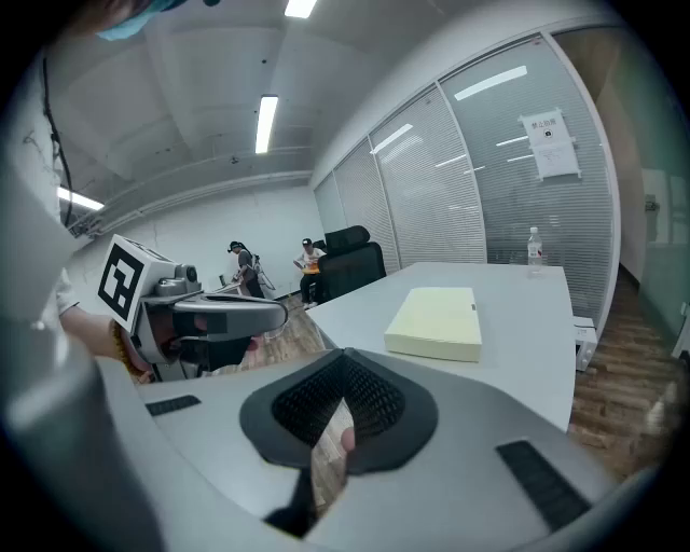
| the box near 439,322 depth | 0.389 metres |
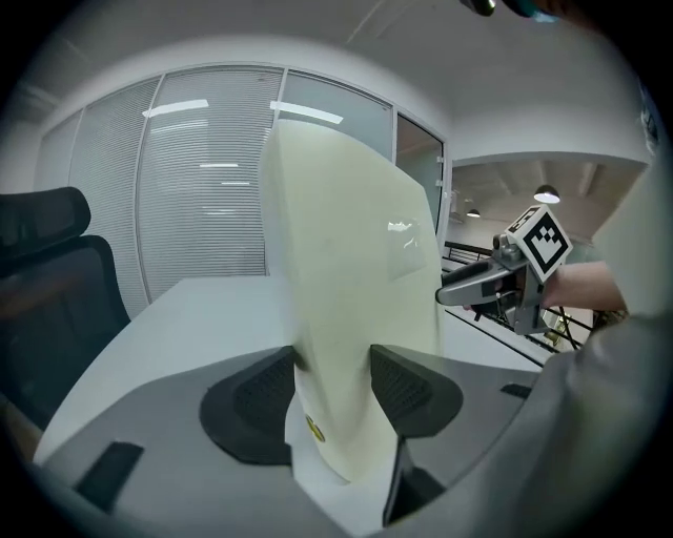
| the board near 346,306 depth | 0.093 metres |
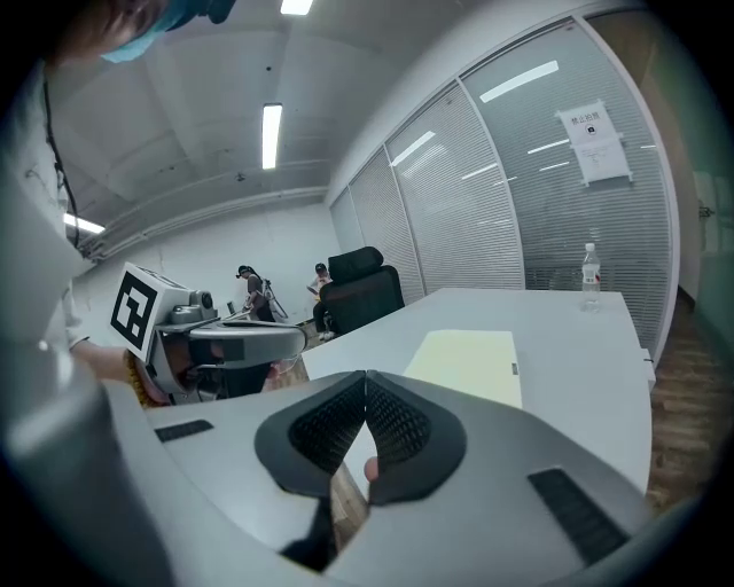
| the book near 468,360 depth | 0.336 metres |
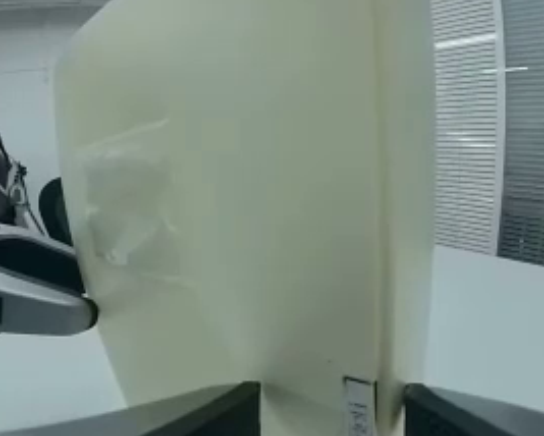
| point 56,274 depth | 0.231 metres |
